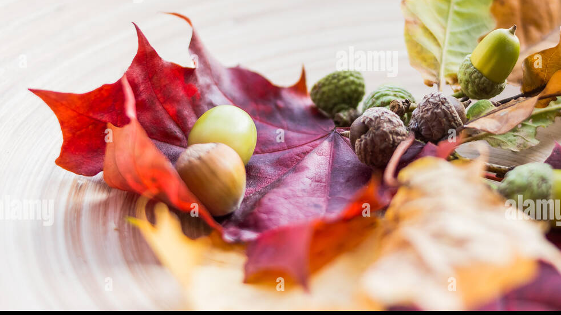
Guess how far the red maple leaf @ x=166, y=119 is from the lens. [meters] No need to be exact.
0.31 meters
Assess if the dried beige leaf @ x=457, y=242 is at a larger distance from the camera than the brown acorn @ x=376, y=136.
No
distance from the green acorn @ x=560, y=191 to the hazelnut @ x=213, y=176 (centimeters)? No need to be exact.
9 centimeters
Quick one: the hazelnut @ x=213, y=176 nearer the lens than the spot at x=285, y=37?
Yes
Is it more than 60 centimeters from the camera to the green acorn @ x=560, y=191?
No
